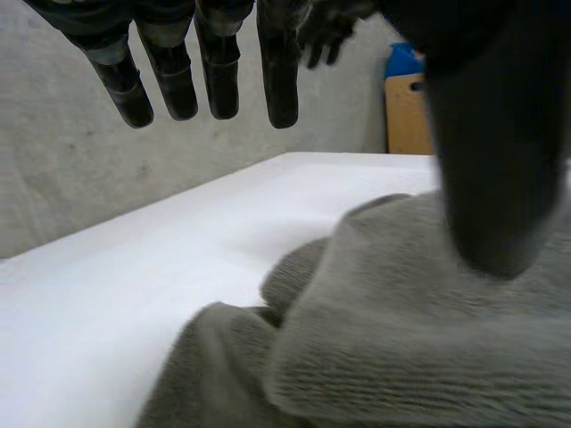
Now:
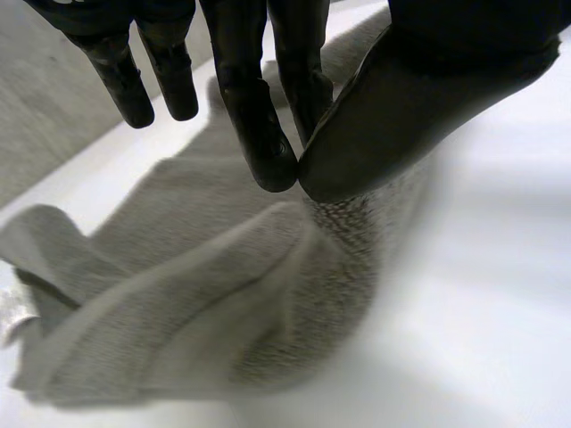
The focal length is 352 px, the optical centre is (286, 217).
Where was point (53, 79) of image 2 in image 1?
[65, 165]
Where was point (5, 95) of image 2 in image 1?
[10, 171]
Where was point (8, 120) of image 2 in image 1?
[1, 194]
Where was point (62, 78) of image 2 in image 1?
[73, 166]
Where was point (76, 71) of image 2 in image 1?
[90, 162]
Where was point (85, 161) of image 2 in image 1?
[60, 251]
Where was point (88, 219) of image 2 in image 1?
[8, 339]
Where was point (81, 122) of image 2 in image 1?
[77, 209]
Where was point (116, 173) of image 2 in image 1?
[75, 281]
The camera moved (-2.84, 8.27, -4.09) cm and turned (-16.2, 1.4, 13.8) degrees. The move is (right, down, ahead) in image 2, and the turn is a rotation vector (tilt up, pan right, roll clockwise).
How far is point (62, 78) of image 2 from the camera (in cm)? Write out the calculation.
Same point in image 1: (73, 166)
Lens distortion: small
Without the rotation = (73, 166) rotated by (16.2, -1.4, -13.8) degrees = (28, 117)
Parallax in y = 117 − 78 = 39 px
Pixels from centre = 117 − 217 = -100 px
Depth = (focal length × move down − pixels from centre × move ahead) ÷ parallax = (352 × 8.27 − (-100) × (-4.09)) ÷ 39 = (2911.04 − 409) ÷ 39 = 2502.04 ÷ 39 = 64.2 cm
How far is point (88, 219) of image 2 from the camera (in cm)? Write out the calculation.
Same point in image 1: (8, 339)
Lens distortion: small
Without the rotation = (8, 339) rotated by (16.2, -1.4, -13.8) degrees = (40, 296)
Parallax in y = 296 − 219 = 77 px
Pixels from centre = 296 − 217 = 79 px
Depth = (focal length × move down − pixels from centre × move ahead) ÷ parallax = (352 × 8.27 − 79 × (-4.09)) ÷ 77 = (2911.04 − (-323.11)) ÷ 77 = 3234.15 ÷ 77 = 42.0 cm
